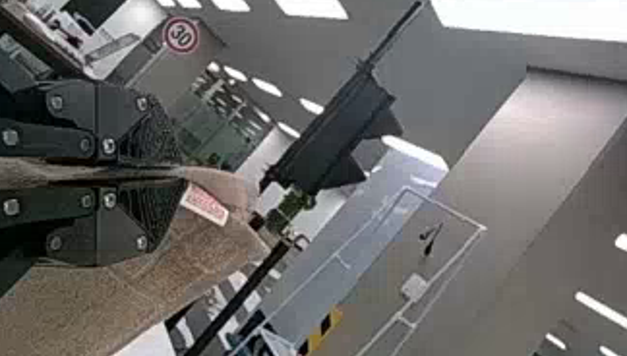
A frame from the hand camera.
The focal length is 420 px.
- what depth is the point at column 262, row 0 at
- Seen from the camera, the point at column 262, row 0 lies at a depth of 18.1ft.
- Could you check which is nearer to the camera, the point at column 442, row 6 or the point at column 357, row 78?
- Of the point at column 442, row 6 and the point at column 357, row 78, nearest the camera position is the point at column 357, row 78.
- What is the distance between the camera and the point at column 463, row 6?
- Along the camera's viewing axis, the point at column 463, row 6 is 8.4ft out.
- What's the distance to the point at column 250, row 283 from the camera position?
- In this image, the depth of the point at column 250, row 283 is roughly 7.4ft.
